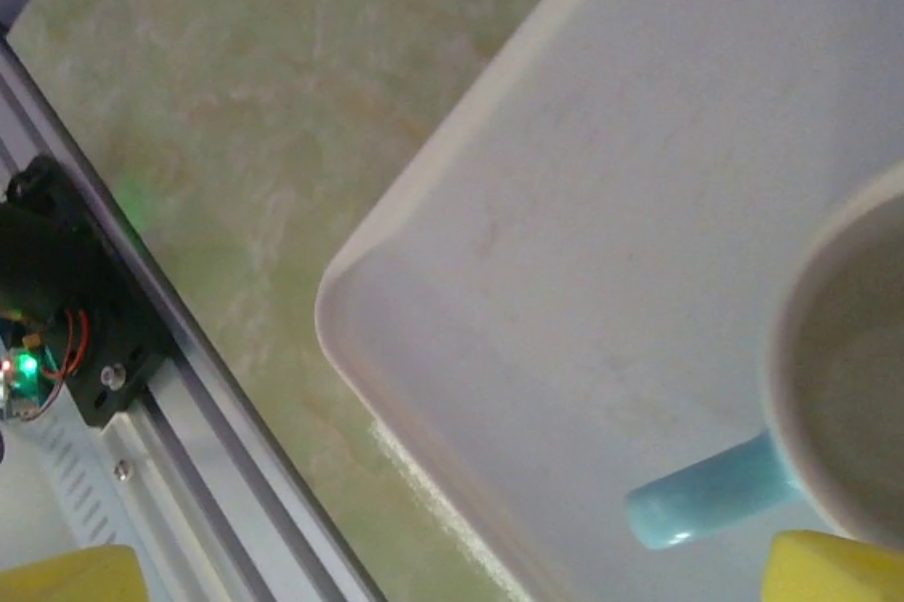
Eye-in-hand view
- For the cup seen at (856,366) to reach the teal handle seen at (710,495), which depth direction relative to the camera is needed: farther or closer?
- Closer
- To end up at the teal handle seen at (710,495), should the cup seen at (856,366) be nudged left or right?
- Left
- Given the teal handle seen at (710,495), is the cup seen at (856,366) down or up from it in the picture?
- Up
